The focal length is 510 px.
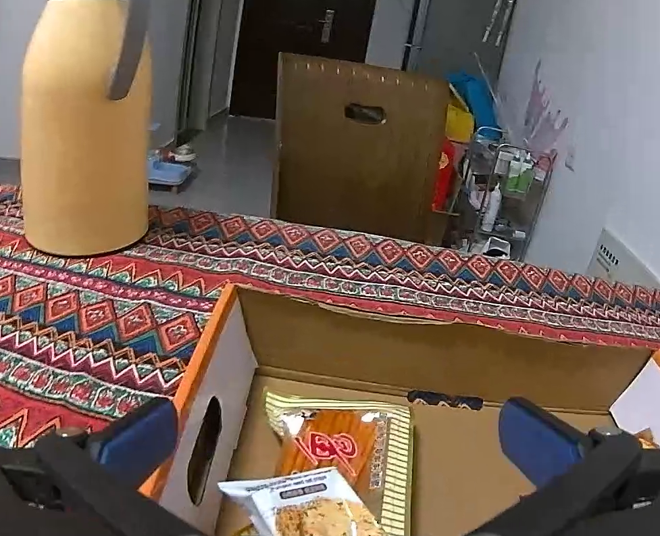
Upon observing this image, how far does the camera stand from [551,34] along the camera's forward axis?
1.995 metres

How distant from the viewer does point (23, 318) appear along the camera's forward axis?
13.98 inches

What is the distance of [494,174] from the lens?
1911 mm

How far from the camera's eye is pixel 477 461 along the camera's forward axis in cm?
30.6

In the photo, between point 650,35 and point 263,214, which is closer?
point 650,35

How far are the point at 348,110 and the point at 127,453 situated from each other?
1.033 m

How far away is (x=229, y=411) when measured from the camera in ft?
0.924

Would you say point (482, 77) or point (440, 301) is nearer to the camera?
point (440, 301)

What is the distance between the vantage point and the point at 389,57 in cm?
436.3

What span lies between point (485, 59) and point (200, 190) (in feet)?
5.966

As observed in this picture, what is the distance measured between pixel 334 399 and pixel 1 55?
3.049 meters

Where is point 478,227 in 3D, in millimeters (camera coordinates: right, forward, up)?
(618, 2040, 170)

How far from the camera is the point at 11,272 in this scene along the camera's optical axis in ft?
1.336

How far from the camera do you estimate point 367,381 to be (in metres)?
0.354

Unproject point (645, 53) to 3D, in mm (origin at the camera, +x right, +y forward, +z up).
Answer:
(982, 1251, 679)

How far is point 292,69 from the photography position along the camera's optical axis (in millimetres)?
1001

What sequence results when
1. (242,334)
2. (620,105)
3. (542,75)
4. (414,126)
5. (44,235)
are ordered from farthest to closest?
(542,75), (620,105), (414,126), (44,235), (242,334)

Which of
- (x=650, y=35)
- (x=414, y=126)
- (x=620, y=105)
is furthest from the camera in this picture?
(x=620, y=105)

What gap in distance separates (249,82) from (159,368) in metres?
4.584

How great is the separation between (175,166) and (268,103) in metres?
2.156

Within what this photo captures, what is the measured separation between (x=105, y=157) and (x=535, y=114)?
2146 millimetres

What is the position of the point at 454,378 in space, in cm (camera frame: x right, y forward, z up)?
(8.9, 35.0, -7.9)
